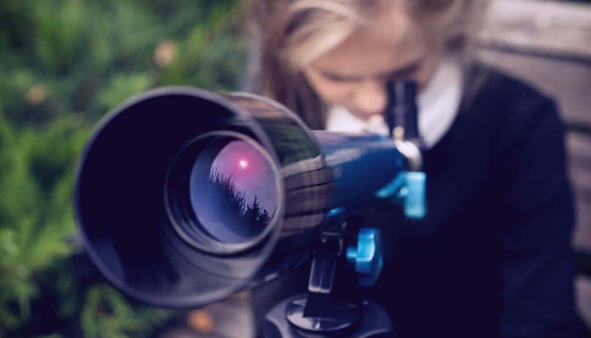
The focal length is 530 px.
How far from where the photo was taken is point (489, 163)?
1041 millimetres

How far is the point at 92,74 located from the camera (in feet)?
4.97

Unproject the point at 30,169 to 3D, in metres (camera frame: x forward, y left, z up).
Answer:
(1.31, 0.66, 0.00)

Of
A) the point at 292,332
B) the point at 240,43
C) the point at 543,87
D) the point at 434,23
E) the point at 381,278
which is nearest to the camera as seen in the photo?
the point at 292,332

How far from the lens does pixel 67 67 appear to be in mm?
1525

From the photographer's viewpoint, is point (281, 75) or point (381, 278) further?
point (281, 75)

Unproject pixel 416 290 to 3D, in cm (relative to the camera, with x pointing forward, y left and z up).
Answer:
(100, -23, -23)

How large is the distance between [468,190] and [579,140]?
521 mm

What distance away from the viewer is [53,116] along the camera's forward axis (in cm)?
148

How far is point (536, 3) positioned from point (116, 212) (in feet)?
4.10

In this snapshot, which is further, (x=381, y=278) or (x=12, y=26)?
(x=12, y=26)

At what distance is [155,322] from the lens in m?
1.46

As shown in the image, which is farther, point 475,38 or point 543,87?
point 543,87

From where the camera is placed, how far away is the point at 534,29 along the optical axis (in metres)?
1.31

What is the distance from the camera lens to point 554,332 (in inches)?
36.5

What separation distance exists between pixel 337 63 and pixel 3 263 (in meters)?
0.87

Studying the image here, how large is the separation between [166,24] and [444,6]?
42.8 inches

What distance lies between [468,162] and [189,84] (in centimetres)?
83

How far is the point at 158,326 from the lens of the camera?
4.88 ft

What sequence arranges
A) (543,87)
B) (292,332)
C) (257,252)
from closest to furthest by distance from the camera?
(257,252)
(292,332)
(543,87)

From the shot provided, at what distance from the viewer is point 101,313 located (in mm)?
1338

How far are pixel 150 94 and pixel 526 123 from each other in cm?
87

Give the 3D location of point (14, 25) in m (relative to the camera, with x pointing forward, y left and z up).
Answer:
(1.51, 0.81, 0.41)
